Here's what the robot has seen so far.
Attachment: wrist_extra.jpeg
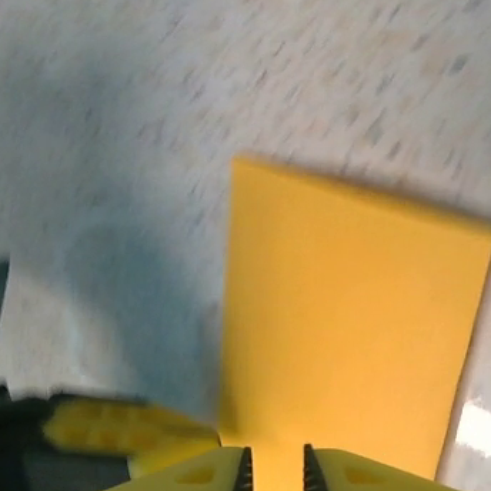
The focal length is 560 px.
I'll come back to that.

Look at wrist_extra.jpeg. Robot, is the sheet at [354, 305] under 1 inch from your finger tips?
no
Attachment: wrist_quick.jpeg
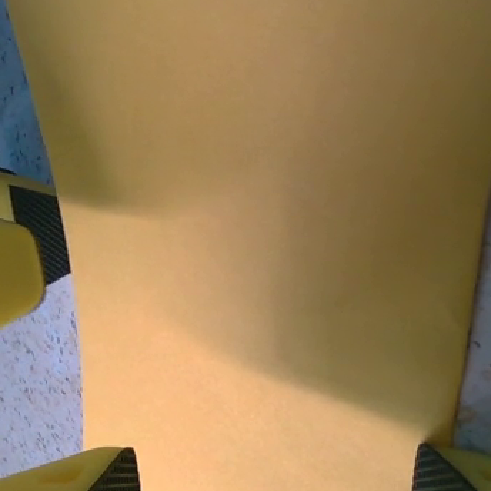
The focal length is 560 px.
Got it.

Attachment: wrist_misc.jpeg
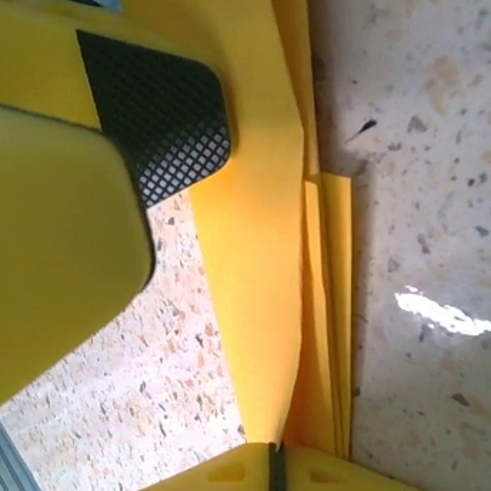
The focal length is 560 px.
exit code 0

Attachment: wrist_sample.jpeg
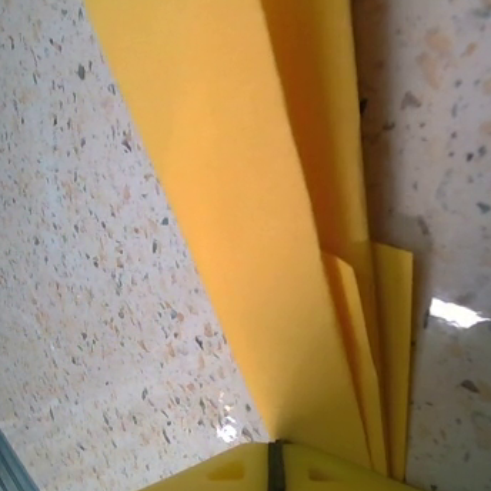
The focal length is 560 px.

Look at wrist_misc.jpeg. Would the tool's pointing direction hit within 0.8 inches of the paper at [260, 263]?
no
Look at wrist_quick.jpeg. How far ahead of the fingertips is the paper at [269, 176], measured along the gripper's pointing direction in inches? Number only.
1.0
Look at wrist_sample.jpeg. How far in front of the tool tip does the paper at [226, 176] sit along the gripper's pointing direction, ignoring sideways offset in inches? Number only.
0.3
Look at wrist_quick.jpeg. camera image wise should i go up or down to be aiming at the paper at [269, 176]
up
